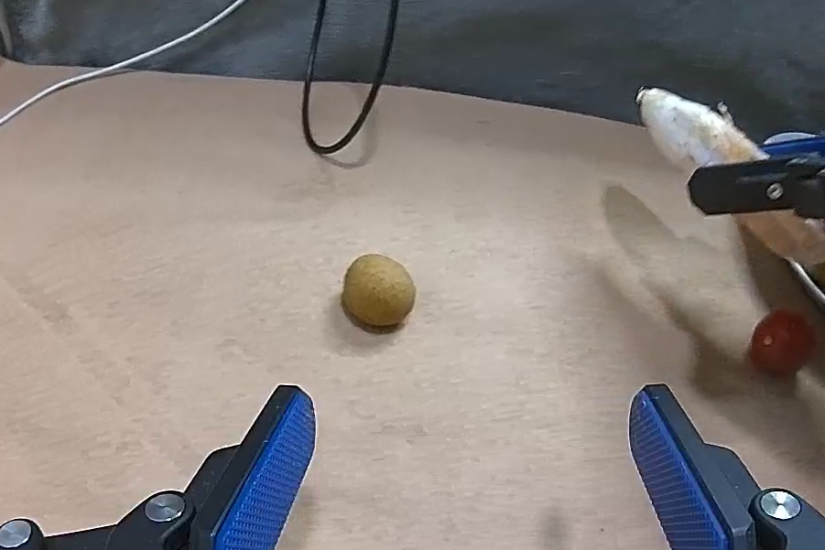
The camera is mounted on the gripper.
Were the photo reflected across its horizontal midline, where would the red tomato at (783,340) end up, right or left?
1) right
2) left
1
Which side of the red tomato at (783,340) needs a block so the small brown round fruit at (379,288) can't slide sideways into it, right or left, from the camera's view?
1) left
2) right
1
